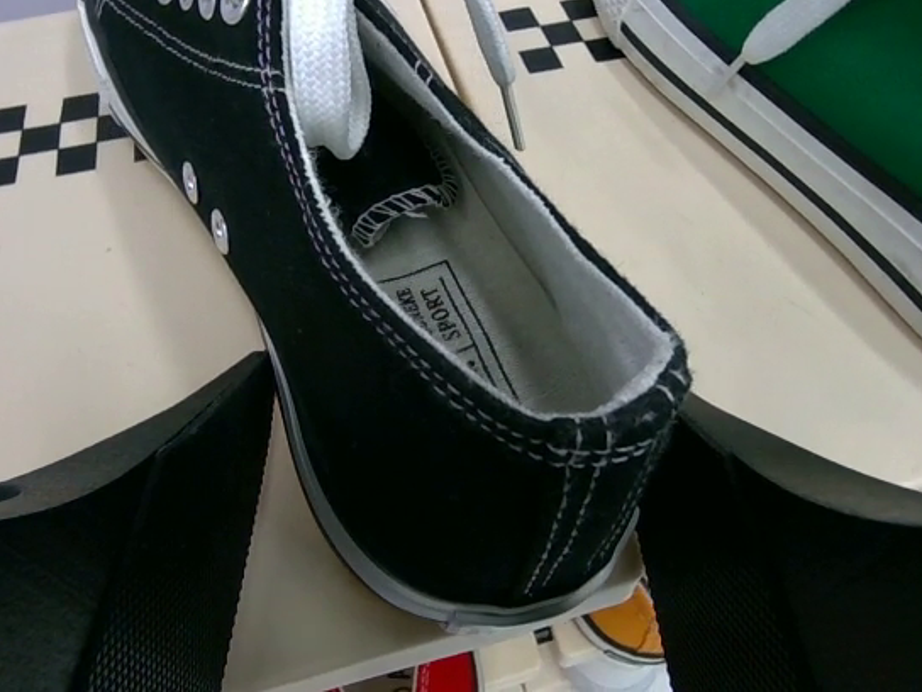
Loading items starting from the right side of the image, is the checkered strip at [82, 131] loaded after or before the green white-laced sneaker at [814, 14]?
After.

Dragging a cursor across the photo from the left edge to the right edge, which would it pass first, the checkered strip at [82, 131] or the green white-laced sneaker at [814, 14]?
The checkered strip.

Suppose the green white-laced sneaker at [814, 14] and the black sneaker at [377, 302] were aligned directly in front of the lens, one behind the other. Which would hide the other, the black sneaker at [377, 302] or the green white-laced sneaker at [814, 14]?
The black sneaker.

